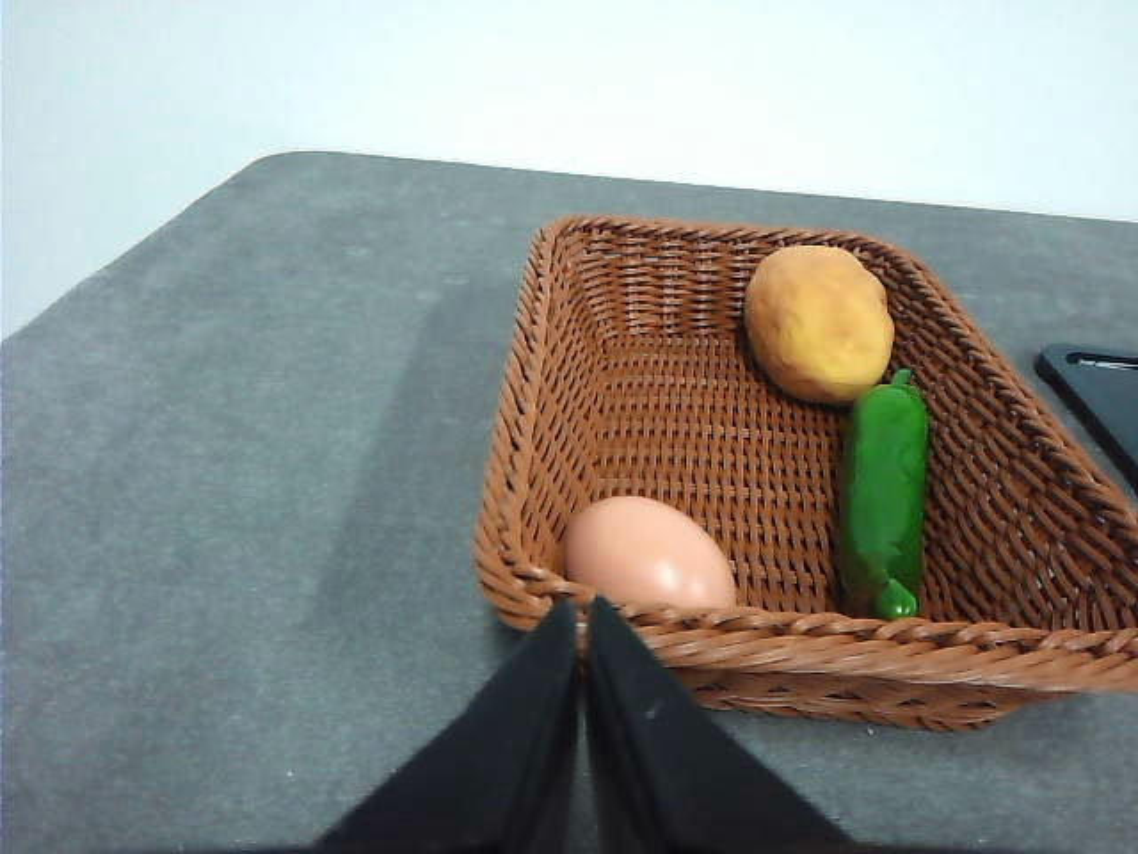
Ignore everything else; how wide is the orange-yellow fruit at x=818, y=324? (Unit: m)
0.067 m
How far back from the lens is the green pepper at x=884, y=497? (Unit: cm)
28.7 cm
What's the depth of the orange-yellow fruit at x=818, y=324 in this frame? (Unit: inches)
13.9 in
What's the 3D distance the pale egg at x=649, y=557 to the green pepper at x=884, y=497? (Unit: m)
0.103 m
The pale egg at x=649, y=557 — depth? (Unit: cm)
23.4 cm
